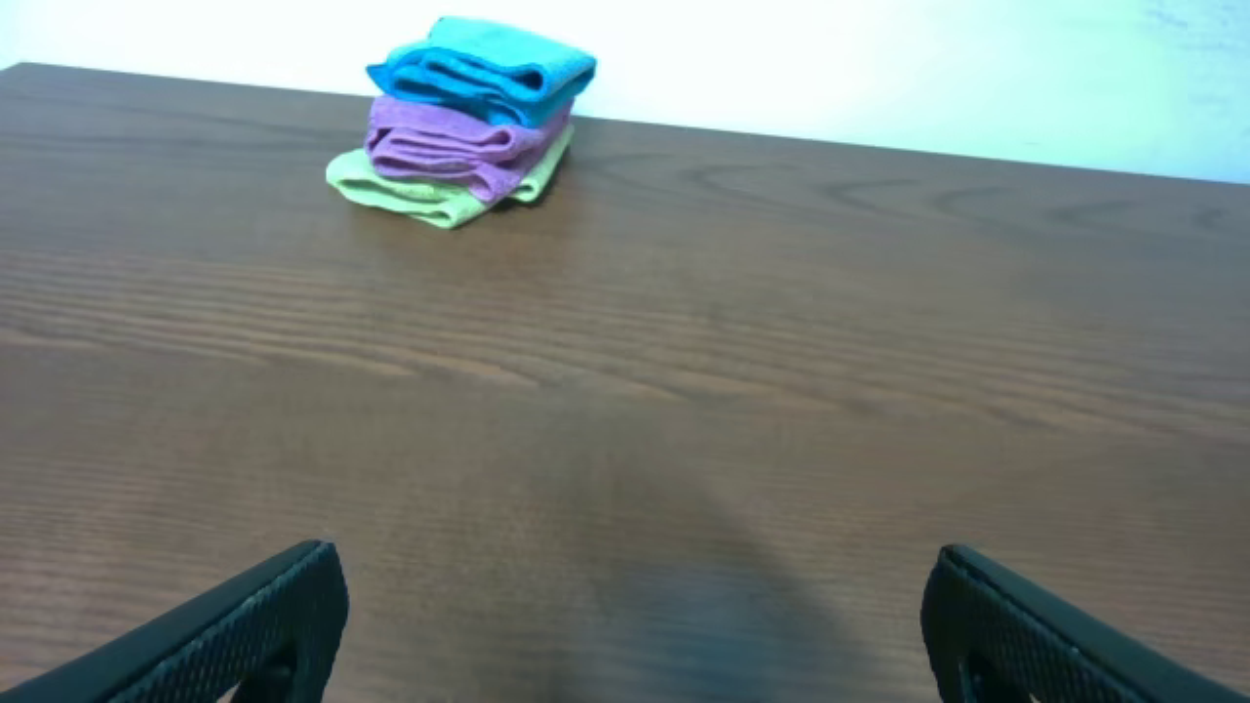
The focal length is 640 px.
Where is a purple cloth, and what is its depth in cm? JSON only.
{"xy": [426, 143], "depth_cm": 41.0}
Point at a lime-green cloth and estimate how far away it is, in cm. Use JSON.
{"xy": [440, 204], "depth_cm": 42.1}
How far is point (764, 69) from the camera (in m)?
0.568
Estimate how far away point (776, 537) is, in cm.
27.1
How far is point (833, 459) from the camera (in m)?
0.306
